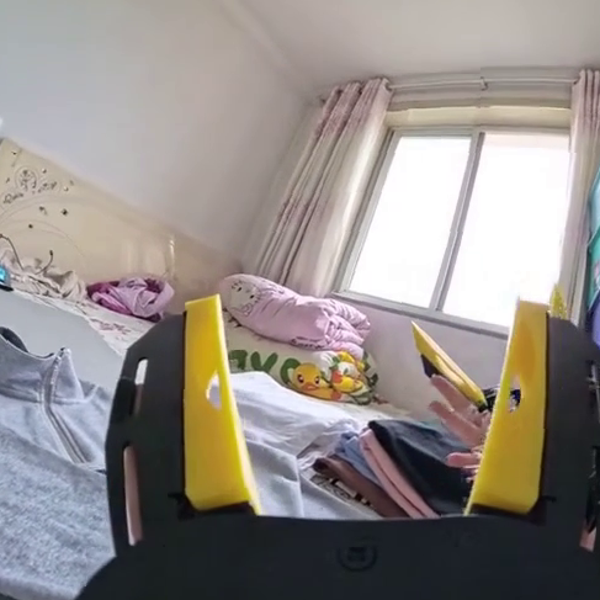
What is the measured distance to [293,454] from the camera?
26.77 inches

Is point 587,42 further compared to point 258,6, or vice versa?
point 258,6

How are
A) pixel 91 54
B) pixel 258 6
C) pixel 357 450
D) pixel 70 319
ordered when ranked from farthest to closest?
pixel 258 6 → pixel 91 54 → pixel 70 319 → pixel 357 450

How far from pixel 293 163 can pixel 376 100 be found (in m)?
0.966

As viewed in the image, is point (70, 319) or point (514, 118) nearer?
point (70, 319)

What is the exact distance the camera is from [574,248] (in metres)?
1.456

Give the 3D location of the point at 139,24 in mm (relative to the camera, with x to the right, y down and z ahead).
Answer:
(-1258, -1914, 1890)

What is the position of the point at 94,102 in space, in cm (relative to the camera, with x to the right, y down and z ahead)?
(-145.3, -127.3, 192.0)

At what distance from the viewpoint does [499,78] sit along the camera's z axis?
6.846ft

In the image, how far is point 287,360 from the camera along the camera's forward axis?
170.0 centimetres

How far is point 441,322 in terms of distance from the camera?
6.795 feet

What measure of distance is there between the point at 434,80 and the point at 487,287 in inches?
73.75

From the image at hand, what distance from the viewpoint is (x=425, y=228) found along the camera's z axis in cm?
250.0

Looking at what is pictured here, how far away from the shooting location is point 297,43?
2636 mm

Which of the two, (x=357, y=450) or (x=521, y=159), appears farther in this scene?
(x=521, y=159)

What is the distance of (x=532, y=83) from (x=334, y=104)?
1.816 m

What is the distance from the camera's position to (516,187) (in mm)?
2108

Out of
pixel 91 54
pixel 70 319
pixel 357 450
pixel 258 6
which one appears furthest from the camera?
pixel 258 6

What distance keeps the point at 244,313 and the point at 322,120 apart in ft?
6.775

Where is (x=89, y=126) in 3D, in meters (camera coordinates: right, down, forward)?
(-1.470, -1.114, 1.955)

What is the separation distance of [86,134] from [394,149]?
98.78 inches

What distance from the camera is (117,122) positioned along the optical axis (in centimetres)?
209.4

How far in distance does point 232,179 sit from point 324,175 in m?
0.823
